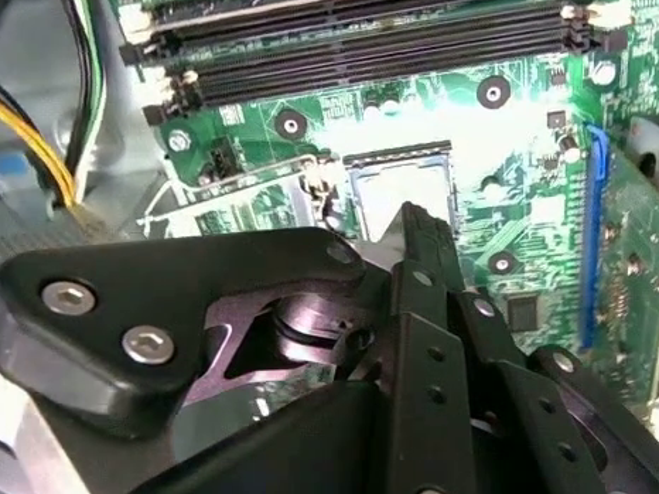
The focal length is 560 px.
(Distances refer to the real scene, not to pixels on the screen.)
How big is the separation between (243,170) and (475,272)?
108 millimetres

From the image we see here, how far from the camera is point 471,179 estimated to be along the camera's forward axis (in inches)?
8.66

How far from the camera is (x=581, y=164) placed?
0.212 meters

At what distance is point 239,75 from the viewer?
20.2 centimetres

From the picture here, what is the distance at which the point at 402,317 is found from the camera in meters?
0.098

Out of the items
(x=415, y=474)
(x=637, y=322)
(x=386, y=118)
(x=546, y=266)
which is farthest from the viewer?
(x=546, y=266)

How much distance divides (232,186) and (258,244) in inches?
5.06

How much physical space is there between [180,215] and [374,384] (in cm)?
13.8

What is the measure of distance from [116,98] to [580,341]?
228 millimetres

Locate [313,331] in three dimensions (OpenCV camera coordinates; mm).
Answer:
(-3, 17, 113)

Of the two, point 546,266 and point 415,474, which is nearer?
point 415,474

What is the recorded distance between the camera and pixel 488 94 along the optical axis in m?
0.201

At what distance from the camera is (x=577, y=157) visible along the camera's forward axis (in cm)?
19.8

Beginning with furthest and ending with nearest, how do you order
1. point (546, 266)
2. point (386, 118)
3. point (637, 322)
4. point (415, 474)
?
point (546, 266)
point (386, 118)
point (637, 322)
point (415, 474)

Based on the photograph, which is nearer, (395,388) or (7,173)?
(395,388)

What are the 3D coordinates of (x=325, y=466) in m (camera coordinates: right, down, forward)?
(0.000, 0.028, 0.070)

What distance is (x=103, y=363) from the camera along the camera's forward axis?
0.067m

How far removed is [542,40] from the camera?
186 millimetres

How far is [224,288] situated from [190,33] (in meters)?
0.132

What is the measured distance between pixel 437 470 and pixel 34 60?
219 millimetres

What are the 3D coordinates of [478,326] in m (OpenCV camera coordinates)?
(0.032, 0.017, 0.116)

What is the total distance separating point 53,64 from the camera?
0.220 meters

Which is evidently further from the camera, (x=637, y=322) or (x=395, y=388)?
(x=637, y=322)
